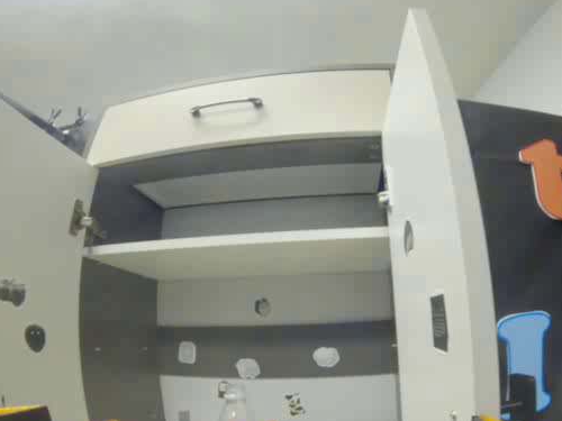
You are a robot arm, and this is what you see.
Input: How far back from the lens is the spot at pixel (501, 319) in mm? Tell me briefly.
Output: Looks like 642mm.
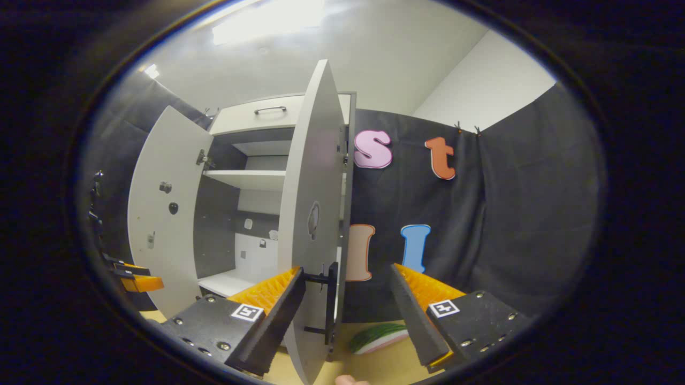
Input: How far back from the lens is the spot at pixel (360, 196) in mm? Tell me briefly.
Output: Looks like 727mm.
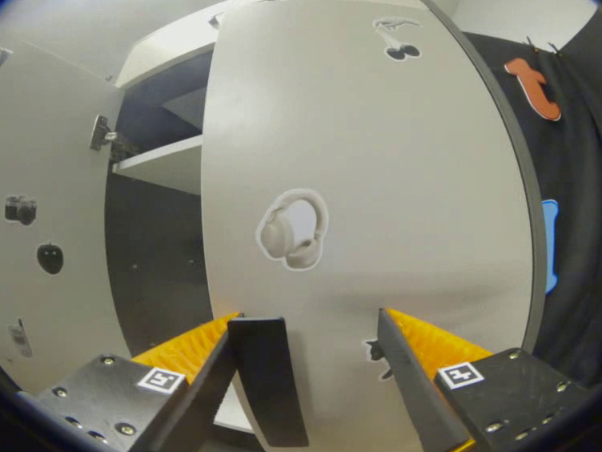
Input: How far back from the lens is the spot at pixel (272, 228) in mm? Tell me briefly.
Output: Looks like 168mm.
